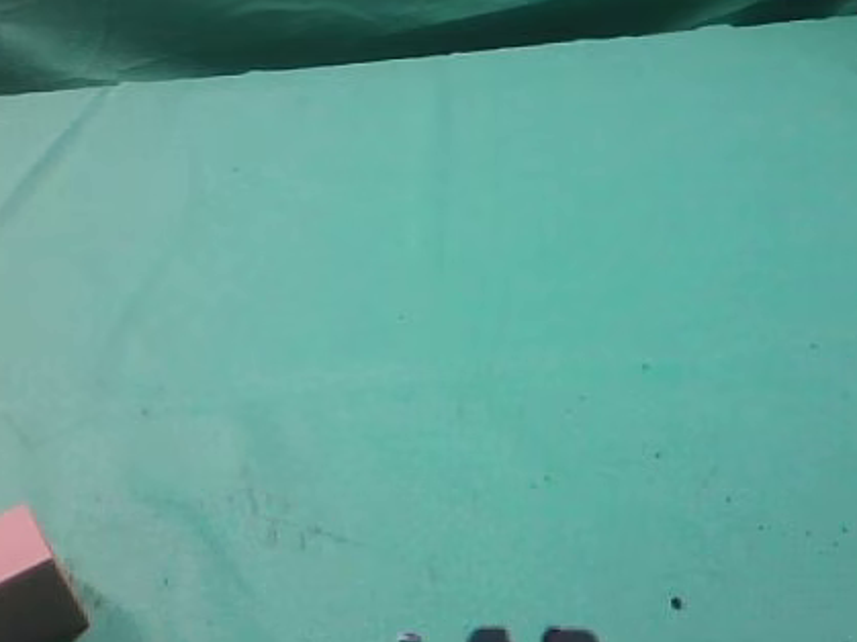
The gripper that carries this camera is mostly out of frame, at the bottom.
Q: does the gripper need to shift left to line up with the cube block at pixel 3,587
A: yes
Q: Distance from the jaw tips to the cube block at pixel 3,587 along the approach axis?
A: 0.142 m
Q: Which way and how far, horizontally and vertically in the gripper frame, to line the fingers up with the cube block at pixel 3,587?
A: 0.143 m left and 0.087 m down
